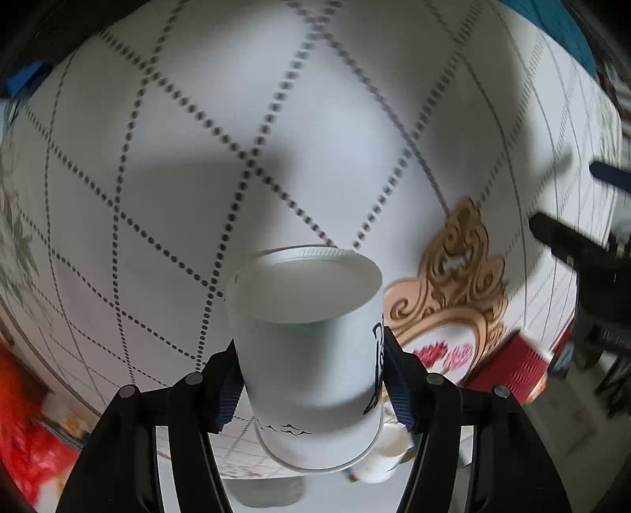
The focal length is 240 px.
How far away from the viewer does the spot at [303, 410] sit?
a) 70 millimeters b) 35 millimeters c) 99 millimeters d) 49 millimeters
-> a
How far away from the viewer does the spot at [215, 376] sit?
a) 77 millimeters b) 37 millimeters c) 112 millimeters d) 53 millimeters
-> a
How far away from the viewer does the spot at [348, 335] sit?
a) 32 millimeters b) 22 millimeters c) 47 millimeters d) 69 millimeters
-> d
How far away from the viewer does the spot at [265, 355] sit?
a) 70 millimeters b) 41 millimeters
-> a
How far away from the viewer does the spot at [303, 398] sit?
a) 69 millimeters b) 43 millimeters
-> a
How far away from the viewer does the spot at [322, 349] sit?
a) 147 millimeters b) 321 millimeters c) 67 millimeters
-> c
